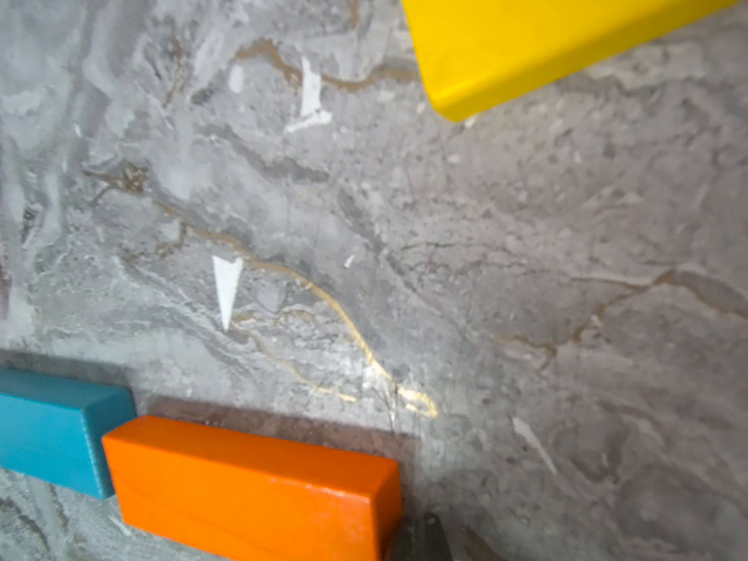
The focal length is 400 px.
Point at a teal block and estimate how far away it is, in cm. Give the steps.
Position in the image: (27, 421)
Edge pixels: (13, 470), (41, 374)
Size in pixels = √((41 - 13)² + (470 - 374)²) = 100 px
Real size ≈ 3.3 cm
Depth = focal length · real size / size in pixels = 400 · 3.3 / 100 = 13.2 cm
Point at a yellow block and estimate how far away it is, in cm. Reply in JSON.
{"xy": [509, 20], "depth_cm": 5.7}
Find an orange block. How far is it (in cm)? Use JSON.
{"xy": [286, 506], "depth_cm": 9.7}
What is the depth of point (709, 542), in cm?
7.7
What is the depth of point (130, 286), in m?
0.12
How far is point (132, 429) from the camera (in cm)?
11.9
